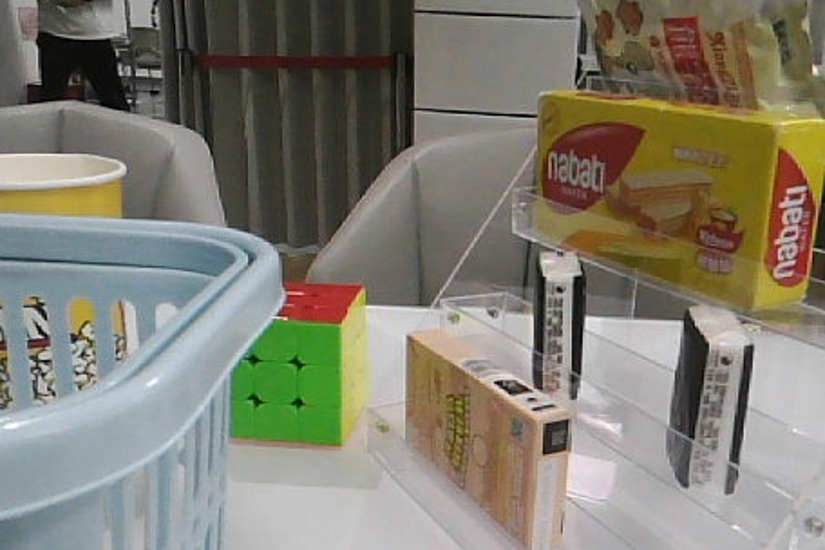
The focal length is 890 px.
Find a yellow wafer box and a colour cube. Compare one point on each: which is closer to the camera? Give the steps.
Yellow wafer box: pixel (677, 189), depth ≈ 46.9 cm
Colour cube: pixel (299, 360), depth ≈ 58.7 cm
Comparison: 46.9 < 58.7
Closer to the camera: yellow wafer box
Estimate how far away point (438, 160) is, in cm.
110.4
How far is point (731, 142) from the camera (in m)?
0.431
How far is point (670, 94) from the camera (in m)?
0.537
